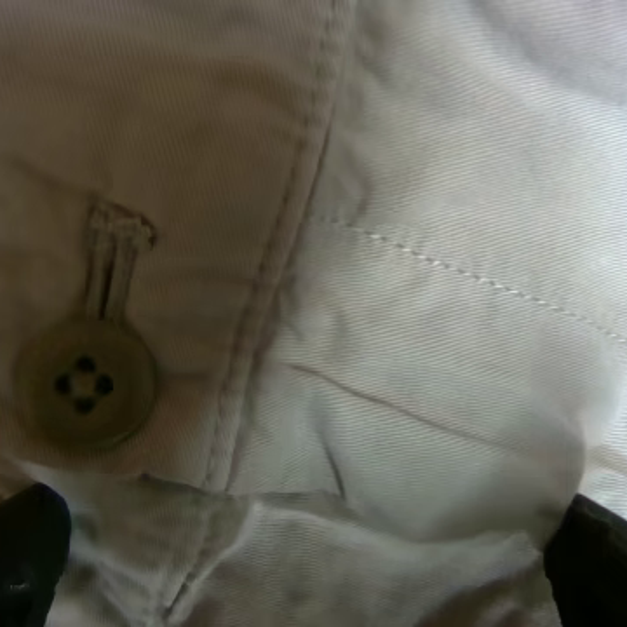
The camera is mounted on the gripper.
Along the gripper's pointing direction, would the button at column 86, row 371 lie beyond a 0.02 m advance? no
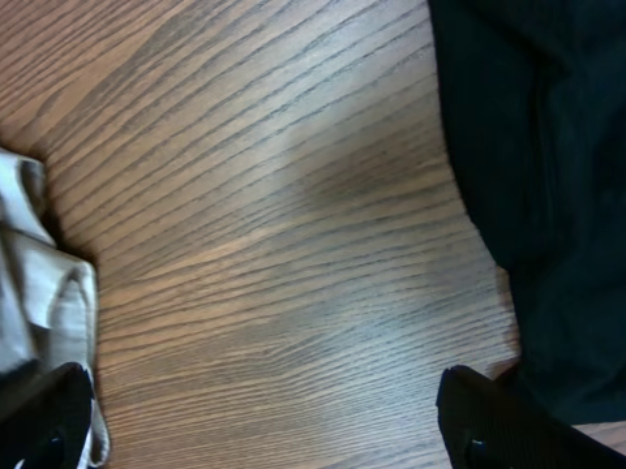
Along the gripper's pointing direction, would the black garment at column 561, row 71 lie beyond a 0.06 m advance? yes
